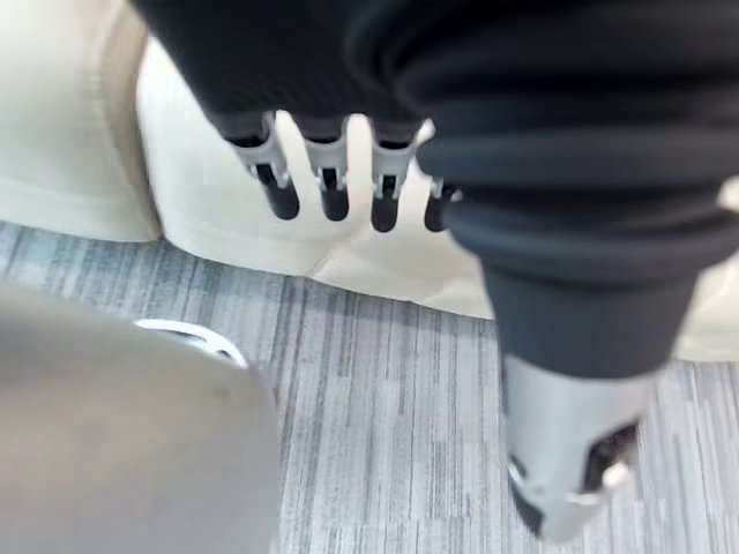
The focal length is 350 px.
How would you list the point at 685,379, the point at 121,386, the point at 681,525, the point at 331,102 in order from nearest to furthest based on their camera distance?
the point at 331,102 < the point at 121,386 < the point at 681,525 < the point at 685,379

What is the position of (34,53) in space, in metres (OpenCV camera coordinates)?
(-0.227, -0.154, 0.225)

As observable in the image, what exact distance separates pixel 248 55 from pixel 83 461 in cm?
10.6

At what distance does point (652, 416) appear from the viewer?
95.1 centimetres

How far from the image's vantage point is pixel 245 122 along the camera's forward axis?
0.095m

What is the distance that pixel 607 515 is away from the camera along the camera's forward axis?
798mm

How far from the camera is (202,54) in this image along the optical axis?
0.063m

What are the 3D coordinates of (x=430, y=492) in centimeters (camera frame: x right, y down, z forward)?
(9.4, 37.6, 64.3)

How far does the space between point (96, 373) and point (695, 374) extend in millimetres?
1485

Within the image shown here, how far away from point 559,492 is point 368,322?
0.616 meters

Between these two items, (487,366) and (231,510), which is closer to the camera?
(231,510)

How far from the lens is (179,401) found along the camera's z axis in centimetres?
16.4

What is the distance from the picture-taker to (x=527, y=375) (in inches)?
2.49

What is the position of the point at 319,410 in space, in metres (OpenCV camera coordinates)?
(-0.103, 0.212, 0.603)

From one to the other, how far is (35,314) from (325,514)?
594 millimetres

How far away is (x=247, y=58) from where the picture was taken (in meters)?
0.061

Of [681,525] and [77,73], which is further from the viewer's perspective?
[681,525]

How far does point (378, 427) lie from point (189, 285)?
1.336 feet

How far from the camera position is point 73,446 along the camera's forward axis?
3.29 inches

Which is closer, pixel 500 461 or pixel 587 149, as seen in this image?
pixel 587 149

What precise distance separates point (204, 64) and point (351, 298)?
62.7 centimetres

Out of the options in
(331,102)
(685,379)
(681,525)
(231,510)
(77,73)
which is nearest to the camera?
(331,102)

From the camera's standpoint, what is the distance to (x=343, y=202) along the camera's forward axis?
186 mm
